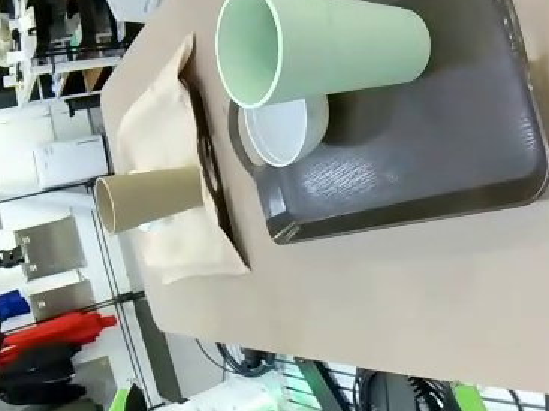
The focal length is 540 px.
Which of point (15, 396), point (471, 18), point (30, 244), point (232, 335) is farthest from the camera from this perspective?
point (30, 244)

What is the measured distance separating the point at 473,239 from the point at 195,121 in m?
0.480

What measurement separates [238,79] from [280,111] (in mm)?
190

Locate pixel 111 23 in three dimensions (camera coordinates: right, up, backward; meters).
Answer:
(-1.049, 1.194, -3.280)

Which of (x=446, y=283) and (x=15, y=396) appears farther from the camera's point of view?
(x=15, y=396)

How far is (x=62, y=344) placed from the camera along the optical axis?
3.785m

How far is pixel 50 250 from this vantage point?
407.4 centimetres

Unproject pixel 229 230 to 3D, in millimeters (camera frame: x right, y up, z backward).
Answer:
(-67, -38, -808)

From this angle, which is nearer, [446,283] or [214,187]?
[446,283]

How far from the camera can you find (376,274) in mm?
554

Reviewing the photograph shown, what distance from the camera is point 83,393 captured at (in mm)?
3950

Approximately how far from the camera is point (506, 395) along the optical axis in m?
0.607

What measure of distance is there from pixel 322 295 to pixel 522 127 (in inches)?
13.48

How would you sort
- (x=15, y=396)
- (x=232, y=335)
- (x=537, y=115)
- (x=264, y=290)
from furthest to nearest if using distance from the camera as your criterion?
(x=15, y=396) > (x=232, y=335) > (x=264, y=290) > (x=537, y=115)

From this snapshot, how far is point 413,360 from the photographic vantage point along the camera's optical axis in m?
0.530

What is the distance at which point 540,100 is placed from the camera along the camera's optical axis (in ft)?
1.185

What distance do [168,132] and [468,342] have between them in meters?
0.641

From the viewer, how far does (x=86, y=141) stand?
13.852 ft

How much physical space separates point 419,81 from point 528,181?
135mm

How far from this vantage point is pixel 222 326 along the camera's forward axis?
0.918 meters

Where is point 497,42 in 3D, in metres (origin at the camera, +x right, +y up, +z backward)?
(0.169, 0.128, -0.379)

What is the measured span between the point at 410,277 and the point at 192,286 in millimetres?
566

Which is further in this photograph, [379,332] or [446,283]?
[379,332]
